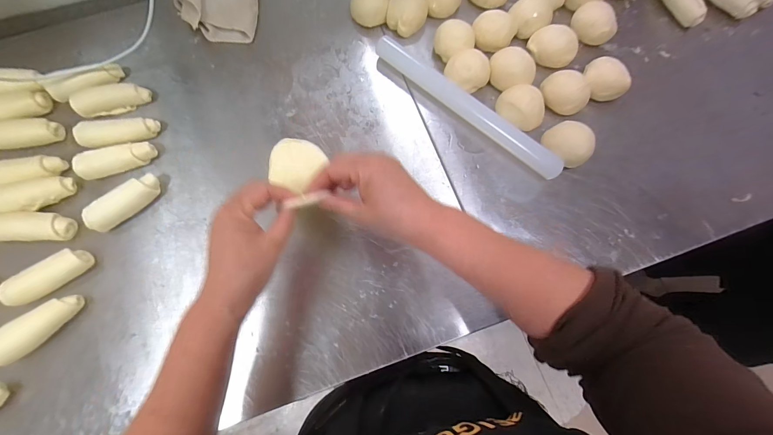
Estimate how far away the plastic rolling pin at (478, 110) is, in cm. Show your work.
Edge pixels: (378, 42), (560, 174)
Actual size ≈ 32.7 cm
Size in pixels = √((560 − 378)² + (174 − 42)²) = 225 px
Focal length ≈ 340 px
Distance = focal length × actual size / size in pixels = 340 × 32.7 / 225 = 49.4 cm
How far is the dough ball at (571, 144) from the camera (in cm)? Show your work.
Edge pixels: (553, 125), (588, 159)
Actual size ≈ 6.6 cm
Size in pixels = √((588 − 553)² + (159 − 125)²) = 49 px
Distance = focal length × actual size / size in pixels = 340 × 6.6 / 49 = 45.8 cm
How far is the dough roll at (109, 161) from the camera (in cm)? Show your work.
Edge pixels: (72, 168), (158, 152)
Actual size ≈ 11.8 cm
Size in pixels = √((158 − 72)² + (168 − 152)²) = 87 px
Distance = focal length × actual size / size in pixels = 340 × 11.8 / 87 = 46.1 cm
